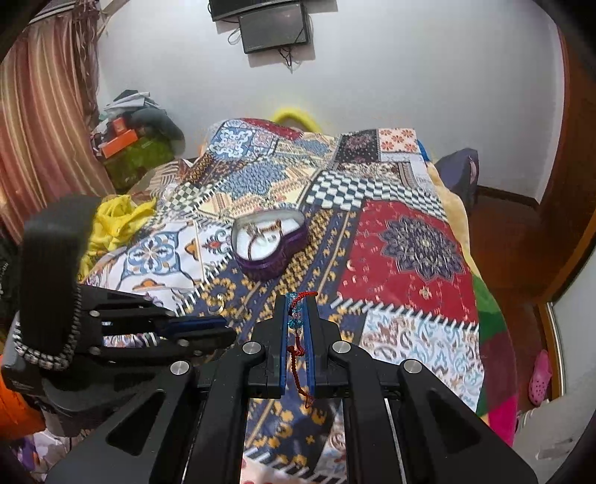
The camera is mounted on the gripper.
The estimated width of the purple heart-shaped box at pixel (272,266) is 9.1cm.
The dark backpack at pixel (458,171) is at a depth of 99.4cm.
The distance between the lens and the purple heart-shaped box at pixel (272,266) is 24.8cm.
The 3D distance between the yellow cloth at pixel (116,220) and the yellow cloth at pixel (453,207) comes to 90.4cm.
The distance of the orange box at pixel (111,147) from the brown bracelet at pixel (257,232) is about 159.8cm.
